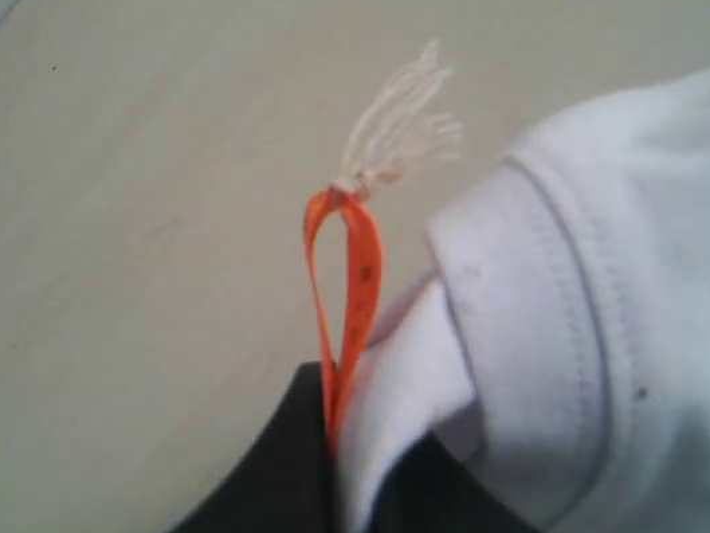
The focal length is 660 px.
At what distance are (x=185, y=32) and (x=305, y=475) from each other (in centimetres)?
21.5

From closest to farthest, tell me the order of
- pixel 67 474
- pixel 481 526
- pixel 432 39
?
pixel 481 526 → pixel 432 39 → pixel 67 474

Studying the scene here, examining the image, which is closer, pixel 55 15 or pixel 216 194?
pixel 216 194

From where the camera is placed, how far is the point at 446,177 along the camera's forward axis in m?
0.203

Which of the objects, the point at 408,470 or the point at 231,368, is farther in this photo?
the point at 231,368

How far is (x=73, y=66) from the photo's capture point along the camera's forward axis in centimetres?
27.4

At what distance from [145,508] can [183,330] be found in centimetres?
6.1

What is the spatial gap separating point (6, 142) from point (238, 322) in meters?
0.146

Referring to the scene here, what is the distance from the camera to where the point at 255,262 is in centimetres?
22.6

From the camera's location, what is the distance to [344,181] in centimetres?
21.5

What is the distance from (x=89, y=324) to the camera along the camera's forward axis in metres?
0.252

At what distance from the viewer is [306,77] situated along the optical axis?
0.228 m

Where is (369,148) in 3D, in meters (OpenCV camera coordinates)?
(0.005, -0.038, 0.213)

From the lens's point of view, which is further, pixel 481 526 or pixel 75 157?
pixel 75 157

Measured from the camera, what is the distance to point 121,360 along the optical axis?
9.61 inches

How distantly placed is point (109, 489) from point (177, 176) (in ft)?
0.377

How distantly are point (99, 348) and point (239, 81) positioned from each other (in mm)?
113

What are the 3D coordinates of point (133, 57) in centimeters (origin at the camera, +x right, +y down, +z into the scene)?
(-8.9, -8.4, 26.1)

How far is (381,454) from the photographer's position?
0.280 feet

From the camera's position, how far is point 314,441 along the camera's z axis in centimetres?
8.9

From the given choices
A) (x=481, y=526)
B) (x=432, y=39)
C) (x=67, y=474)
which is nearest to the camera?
(x=481, y=526)

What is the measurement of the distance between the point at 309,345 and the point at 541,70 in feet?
0.362

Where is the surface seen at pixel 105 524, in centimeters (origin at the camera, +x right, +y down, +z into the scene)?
(-8.8, 9.0, 23.7)
